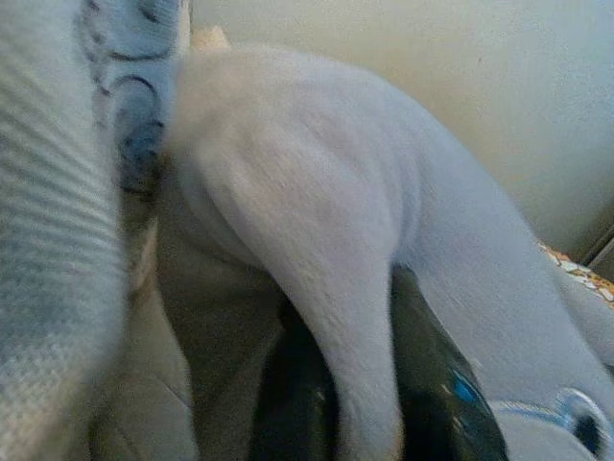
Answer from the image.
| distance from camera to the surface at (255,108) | 82 millimeters |
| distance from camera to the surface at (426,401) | 56 millimeters |
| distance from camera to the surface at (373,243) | 66 millimeters |
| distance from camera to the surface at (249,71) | 98 millimeters |
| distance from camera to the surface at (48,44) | 60 millimeters |
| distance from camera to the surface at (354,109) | 89 millimeters |
